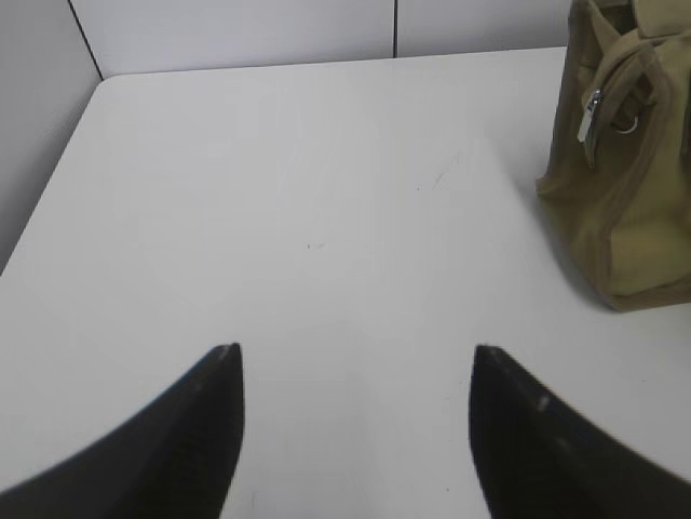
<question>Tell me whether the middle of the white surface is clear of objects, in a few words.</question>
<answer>Yes, it's clear.</answer>
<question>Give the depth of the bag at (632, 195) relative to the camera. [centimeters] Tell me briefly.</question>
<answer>The z-distance from the camera to the bag at (632, 195) is 36.5 cm.</answer>
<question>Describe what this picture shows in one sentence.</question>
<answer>A mostly bare white surface is seen from above, with part of an olive-brown item at the upper right and two dark, blurry gripper fingers at the bottom.</answer>
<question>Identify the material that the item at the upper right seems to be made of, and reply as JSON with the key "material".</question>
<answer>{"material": "fabric"}</answer>
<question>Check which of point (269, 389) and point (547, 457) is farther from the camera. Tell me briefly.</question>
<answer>Between point (547, 457) and point (269, 389), the one that lies farther from the camera is point (269, 389).</answer>
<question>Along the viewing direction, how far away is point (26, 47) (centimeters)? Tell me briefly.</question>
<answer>Along the camera's viewing axis, point (26, 47) is 58.9 cm out.</answer>
